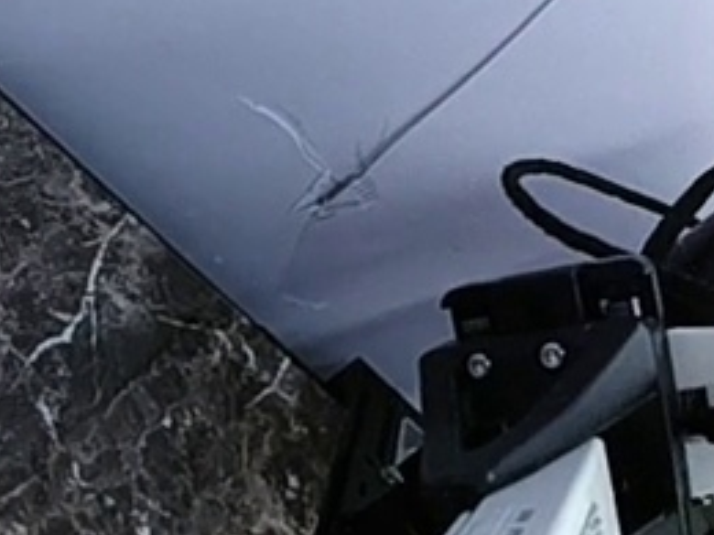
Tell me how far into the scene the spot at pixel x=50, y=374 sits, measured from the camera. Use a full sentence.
The spot at pixel x=50, y=374 appears at a camera distance of 53.5 centimetres.

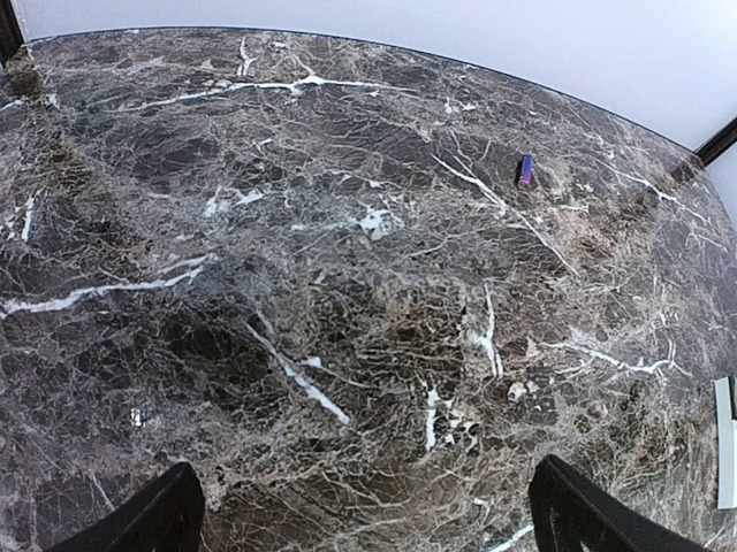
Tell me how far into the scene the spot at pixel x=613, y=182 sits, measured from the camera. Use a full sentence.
The spot at pixel x=613, y=182 appears at a camera distance of 39.8 centimetres.

